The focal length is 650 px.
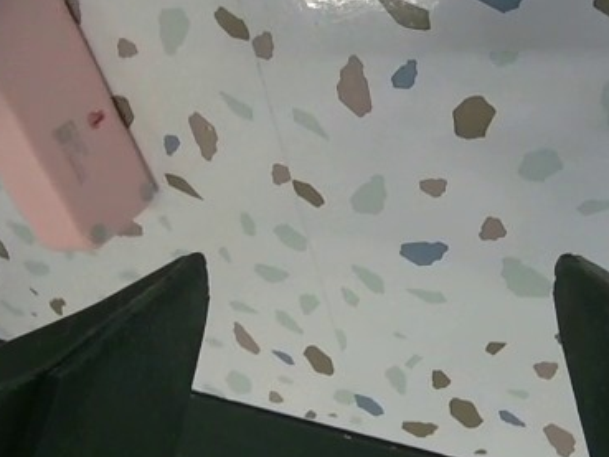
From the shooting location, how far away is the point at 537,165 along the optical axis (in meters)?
0.190

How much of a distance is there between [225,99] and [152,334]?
0.443 ft

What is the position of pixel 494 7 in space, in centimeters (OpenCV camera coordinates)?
(5.1, -6.0, 16.8)

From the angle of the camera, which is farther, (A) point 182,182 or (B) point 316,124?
(A) point 182,182

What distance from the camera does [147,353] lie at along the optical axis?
0.116 meters

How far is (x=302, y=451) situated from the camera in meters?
0.361

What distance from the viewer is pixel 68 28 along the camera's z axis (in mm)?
245

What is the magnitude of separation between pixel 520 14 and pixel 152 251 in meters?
0.210

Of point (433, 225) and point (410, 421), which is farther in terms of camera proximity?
point (410, 421)

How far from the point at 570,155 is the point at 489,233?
43mm

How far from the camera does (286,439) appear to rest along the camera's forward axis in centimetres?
36.2

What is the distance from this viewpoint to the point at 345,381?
1.012 ft

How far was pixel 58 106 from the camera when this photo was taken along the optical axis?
0.813 feet

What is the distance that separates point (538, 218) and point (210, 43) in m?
0.125

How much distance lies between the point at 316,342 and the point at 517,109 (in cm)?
15.6

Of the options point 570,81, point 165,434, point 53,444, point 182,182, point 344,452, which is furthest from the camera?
point 344,452

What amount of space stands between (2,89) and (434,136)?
5.78 inches

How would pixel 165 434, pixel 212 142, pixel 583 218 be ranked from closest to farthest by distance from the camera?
pixel 165 434 → pixel 583 218 → pixel 212 142

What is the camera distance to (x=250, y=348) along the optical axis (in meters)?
0.330

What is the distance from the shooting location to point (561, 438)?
26.0 cm

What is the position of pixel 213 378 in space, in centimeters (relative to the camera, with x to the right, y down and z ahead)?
(-4.8, 8.1, 36.6)

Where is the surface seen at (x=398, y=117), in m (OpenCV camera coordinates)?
(0.030, -0.035, 0.205)

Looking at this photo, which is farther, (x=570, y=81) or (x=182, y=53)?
(x=182, y=53)
